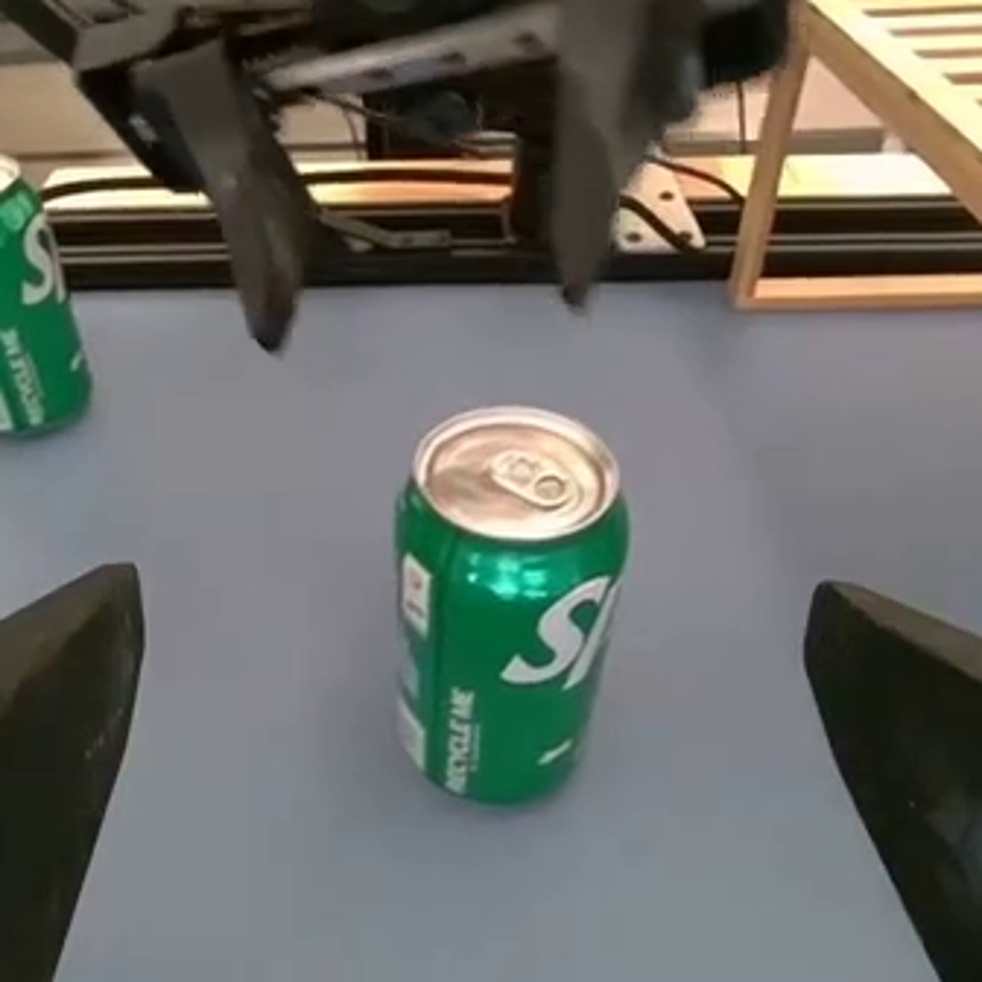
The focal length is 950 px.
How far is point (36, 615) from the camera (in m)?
0.09
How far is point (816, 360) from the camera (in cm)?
50.1
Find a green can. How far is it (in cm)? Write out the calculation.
Pixel: (512, 504)
Edges: (401, 604), (615, 604)
Apparent size = 615 - 401 = 214 px
True size: about 5.8 cm
Distance = focal length * true size / apparent size = 950 * 5.8 / 214 = 25.7 cm
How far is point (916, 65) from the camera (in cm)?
35.5
